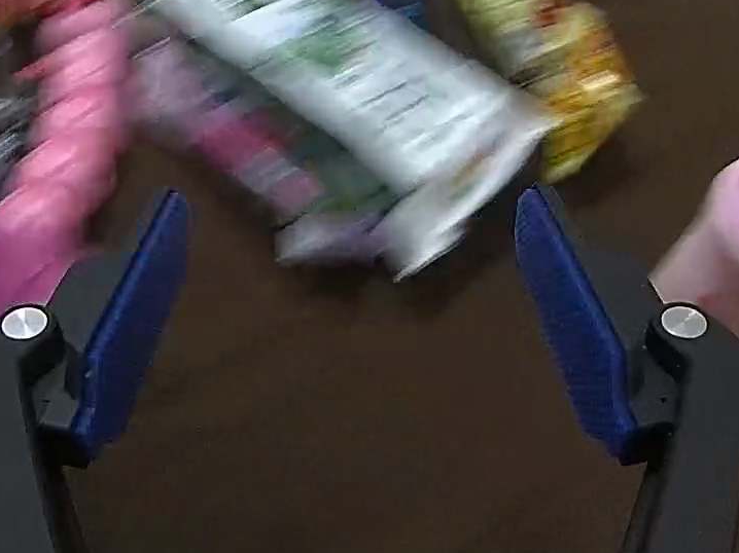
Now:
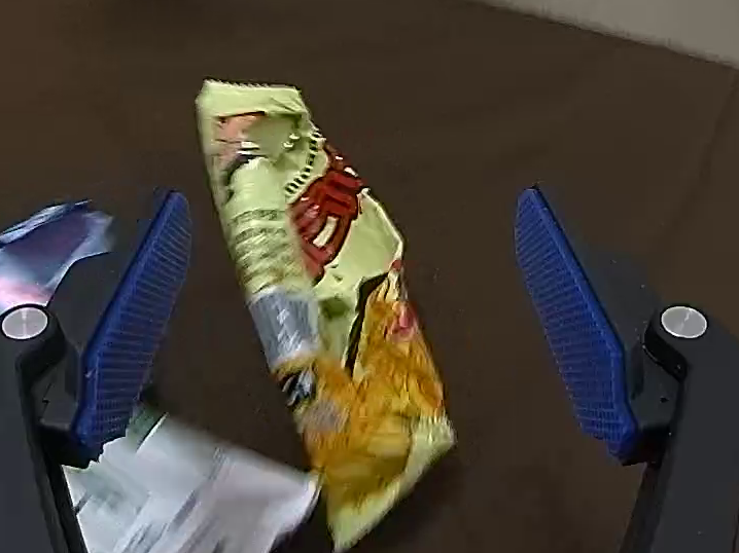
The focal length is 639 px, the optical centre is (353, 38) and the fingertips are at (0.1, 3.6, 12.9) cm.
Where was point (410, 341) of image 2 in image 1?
[612, 51]
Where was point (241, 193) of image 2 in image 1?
out of view
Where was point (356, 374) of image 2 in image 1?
[575, 64]
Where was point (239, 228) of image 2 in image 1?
[492, 5]
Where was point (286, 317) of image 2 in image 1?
[529, 40]
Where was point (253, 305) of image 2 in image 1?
[509, 36]
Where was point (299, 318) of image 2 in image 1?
[538, 41]
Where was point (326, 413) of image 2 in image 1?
[559, 78]
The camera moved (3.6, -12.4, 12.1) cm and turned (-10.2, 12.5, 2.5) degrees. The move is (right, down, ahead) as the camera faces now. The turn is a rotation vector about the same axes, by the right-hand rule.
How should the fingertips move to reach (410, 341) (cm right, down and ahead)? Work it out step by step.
Same point in image 1: (612, 51)
Lens distortion: significant, but it mostly cancels in the depth
Without the rotation = (612, 51) rotated by (10.2, -12.5, -2.5) degrees = (461, -69)
Disparity in y = -69 − 341 = -410 px
Pixels from centre = -69 − 38 = -107 px
Depth = (focal length × move down − pixels from centre × move ahead) ÷ disparity = (639 × (-12.4) − (-107) × 12.1) ÷ (-410) = (-7923.6 − (-1294.7)) ÷ (-410) = -6628.9 ÷ (-410) = 16.2 cm
Right of the camera ≈ 1.6 cm
Down from the camera ≈ 8.4 cm
Offset = (right, down, depth) − fingertips = (1.6, 8.4, 16.2) − (0.1, 3.6, 12.9) = (1.5, 4.8, 3.3) cm
Between the fingers? no
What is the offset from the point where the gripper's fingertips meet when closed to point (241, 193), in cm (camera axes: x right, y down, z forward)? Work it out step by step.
Same point in image 1: out of view, so can't triangulate
Depth ≈ 17.9 cm
Right of the camera ≈ -3.3 cm
Down from the camera ≈ 4.5 cm
Offset = (right, down, depth) − fingertips = (-3.3, 4.5, 17.9) − (0.1, 3.6, 12.9) = (-3.4, 0.9, 5.0) cm
Between the fingers? no
